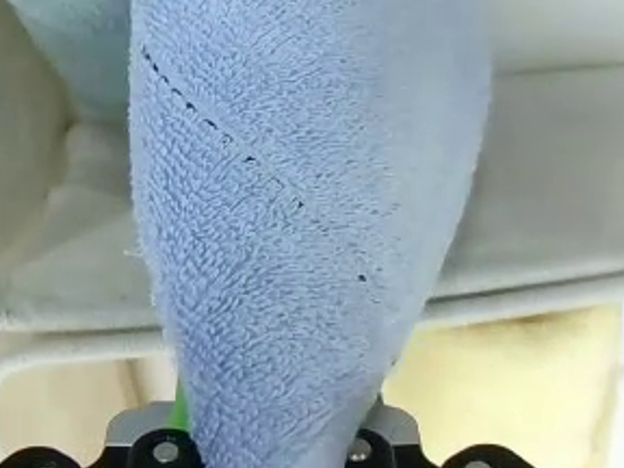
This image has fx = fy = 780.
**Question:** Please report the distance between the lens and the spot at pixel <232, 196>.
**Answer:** 111 mm

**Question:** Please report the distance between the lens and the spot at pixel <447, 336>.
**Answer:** 220 mm

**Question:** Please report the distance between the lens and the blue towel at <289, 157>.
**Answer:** 113 mm

